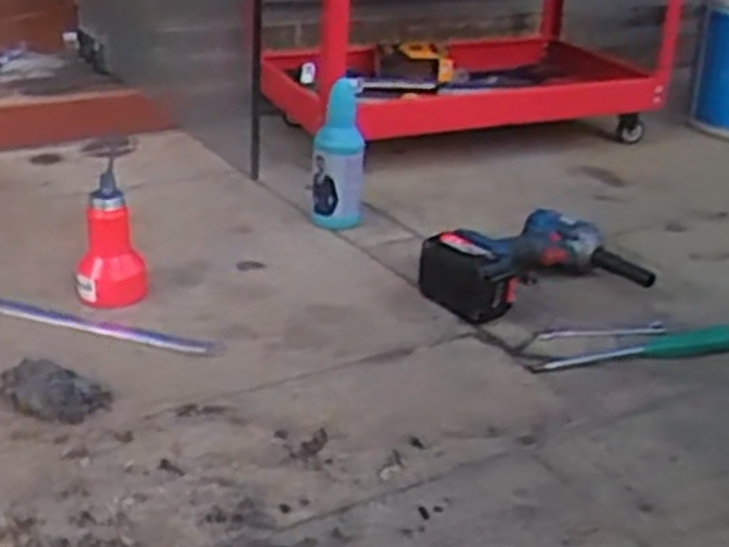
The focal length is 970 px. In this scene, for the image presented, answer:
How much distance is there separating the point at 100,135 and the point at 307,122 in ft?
1.091

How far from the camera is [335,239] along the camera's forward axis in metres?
1.319

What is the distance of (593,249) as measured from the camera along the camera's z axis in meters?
1.160

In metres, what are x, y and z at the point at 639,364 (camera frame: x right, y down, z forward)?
(0.282, 0.093, 0.998)

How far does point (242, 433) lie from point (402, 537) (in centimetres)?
20.3

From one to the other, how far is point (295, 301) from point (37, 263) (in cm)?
37.1

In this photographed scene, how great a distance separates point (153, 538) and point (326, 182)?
63.4 centimetres

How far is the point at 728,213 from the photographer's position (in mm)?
1196

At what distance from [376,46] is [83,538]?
1.181 meters

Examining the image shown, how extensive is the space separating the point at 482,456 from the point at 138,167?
867 millimetres

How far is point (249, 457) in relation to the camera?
2.855 ft

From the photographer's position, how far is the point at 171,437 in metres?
0.884

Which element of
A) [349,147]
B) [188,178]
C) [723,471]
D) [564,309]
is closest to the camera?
[723,471]

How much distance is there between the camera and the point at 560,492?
0.817 meters

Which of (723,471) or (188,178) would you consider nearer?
(723,471)

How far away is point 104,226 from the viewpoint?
1.084 metres

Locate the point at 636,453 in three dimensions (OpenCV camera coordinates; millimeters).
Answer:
(238, 157, 853)

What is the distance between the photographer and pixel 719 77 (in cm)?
155.9

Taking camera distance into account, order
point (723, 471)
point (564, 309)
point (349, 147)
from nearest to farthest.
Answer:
point (723, 471) → point (564, 309) → point (349, 147)

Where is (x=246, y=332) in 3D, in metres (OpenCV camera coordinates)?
(-0.129, 0.065, 1.068)

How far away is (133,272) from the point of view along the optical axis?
1.103m

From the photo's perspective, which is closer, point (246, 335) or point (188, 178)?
point (246, 335)
